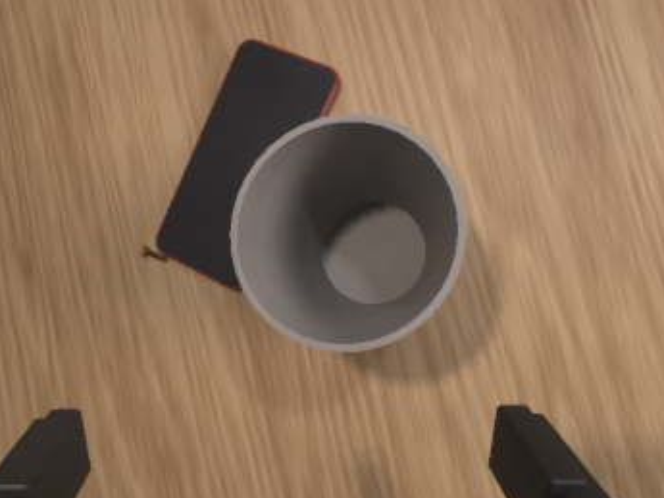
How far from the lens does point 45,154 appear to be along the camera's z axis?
0.352m

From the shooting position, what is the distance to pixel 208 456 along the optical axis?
309 millimetres

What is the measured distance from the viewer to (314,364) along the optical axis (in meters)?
0.301

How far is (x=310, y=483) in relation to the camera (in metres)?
0.295

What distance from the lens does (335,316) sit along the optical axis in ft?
0.809

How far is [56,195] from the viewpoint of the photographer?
34.7 cm

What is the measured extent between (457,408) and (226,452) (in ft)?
0.464

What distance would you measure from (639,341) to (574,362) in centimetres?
3.2

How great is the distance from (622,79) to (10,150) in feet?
1.262

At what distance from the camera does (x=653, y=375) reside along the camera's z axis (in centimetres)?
26.8

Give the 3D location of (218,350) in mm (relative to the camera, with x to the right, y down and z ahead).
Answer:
(-72, 64, 314)

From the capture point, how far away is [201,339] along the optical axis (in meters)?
0.317

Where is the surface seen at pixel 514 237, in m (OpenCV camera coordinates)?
(0.097, -0.005, 0.287)
